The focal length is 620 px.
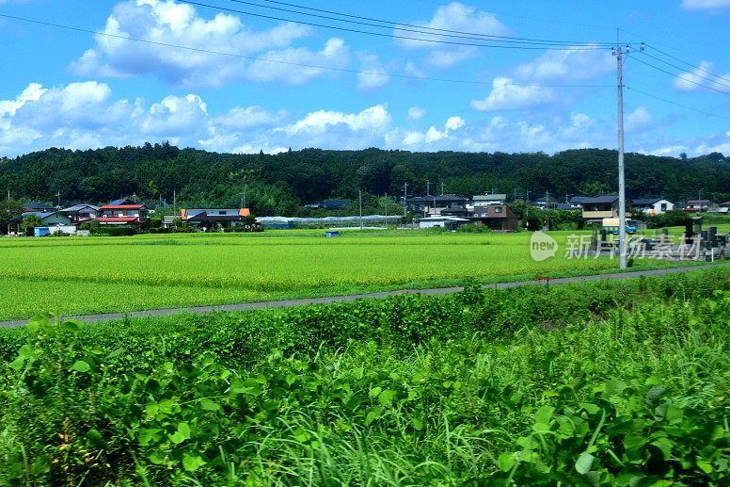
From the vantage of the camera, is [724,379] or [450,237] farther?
[450,237]

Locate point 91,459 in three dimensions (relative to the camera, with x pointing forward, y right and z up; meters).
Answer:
(3.75, -1.67, -1.32)

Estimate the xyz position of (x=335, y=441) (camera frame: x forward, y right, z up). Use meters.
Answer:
(3.78, -0.18, -1.22)

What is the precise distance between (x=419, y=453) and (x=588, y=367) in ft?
5.19

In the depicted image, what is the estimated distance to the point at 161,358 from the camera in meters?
7.03

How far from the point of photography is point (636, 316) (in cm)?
894

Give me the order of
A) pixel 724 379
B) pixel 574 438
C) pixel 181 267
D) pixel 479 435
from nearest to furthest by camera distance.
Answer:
pixel 574 438
pixel 479 435
pixel 724 379
pixel 181 267

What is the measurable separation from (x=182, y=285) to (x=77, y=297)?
16.2ft

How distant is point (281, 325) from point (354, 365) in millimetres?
3627

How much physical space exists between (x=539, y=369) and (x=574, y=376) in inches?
13.8

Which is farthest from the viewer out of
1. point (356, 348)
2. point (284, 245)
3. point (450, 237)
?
point (450, 237)

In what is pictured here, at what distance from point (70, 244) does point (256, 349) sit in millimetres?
51396

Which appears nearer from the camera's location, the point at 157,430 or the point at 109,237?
the point at 157,430

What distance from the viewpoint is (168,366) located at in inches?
167

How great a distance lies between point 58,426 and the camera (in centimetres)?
381

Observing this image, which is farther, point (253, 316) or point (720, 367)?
point (253, 316)

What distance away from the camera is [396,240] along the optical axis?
194 ft

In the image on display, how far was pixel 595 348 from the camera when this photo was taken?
6530mm

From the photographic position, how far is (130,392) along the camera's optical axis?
4.09 meters

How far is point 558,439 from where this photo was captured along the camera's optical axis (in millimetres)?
3107

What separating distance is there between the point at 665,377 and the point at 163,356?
511 centimetres

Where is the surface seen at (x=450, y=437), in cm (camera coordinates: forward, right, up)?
(391, 54, -123)

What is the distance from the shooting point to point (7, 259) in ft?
119
